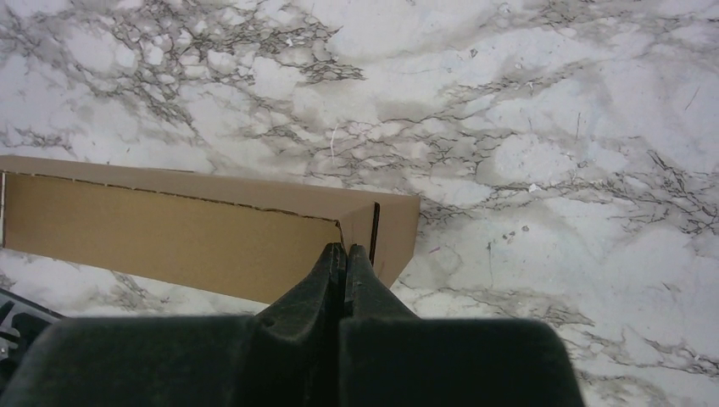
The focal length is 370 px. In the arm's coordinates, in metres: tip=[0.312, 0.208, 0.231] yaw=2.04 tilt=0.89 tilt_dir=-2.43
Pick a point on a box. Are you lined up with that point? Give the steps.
Box: at (169, 238)
Going straight down, the gripper lands at: (415, 223)
Gap right in the image: about -0.115 m
Gap up in the image: about 0.000 m
Image right, in the arm's axes = (cos(yaw), sin(yaw)) = (cos(2.04), sin(2.04)) = (-0.452, 0.892)
Image up, in the arm's axes = (-sin(yaw), cos(yaw)) = (-0.892, -0.452)
Move = gap right * image right + gap up * image up = -0.115 * (-0.452, 0.892) + 0.000 * (-0.892, -0.452) = (0.052, -0.103) m
New position = tip + move = (0.312, 0.208) + (0.052, -0.103) = (0.364, 0.105) m
Length of the move = sqrt(0.052^2 + (-0.103)^2) = 0.115 m
Lined up (within 0.02 m)? 0.115 >= 0.02, so no
